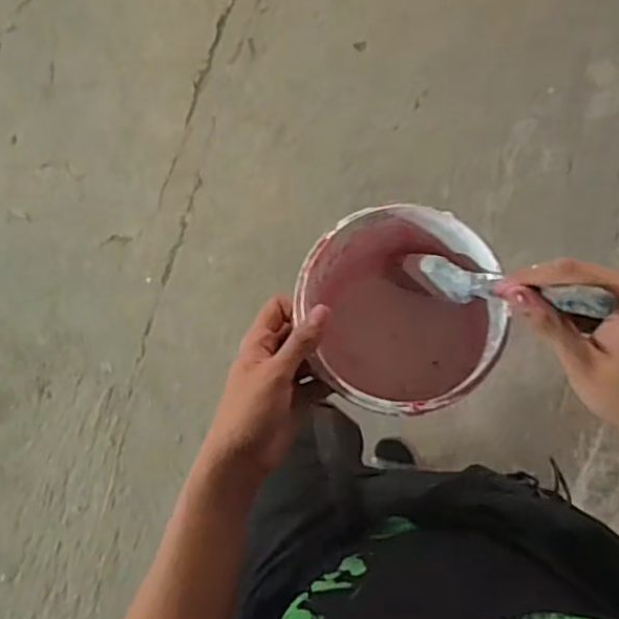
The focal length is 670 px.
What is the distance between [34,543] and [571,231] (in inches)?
57.15

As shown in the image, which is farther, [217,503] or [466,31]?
[466,31]

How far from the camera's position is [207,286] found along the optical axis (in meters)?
1.59

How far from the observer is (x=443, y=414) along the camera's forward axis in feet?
5.04

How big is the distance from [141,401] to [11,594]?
0.52 m

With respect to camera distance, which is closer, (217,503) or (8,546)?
(217,503)

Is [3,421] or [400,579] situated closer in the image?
[400,579]

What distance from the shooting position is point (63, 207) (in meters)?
1.65

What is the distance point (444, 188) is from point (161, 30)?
814 mm

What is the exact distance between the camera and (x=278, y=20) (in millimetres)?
1670

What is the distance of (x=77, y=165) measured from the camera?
65.74 inches

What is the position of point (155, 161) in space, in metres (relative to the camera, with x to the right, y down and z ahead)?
(-0.377, -0.364, 1.648)

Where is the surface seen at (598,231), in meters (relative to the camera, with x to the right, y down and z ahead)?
(0.681, -0.184, 1.582)

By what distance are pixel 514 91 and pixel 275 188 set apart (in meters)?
0.63

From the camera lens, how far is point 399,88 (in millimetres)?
1631

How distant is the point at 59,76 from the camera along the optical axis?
5.591 ft

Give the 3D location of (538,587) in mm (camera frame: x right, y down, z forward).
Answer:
(165, 200, 482)

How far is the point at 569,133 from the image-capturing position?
158.3cm

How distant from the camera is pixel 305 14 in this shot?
1664mm

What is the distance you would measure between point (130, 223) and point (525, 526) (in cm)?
131.2

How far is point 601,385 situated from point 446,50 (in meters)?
1.35
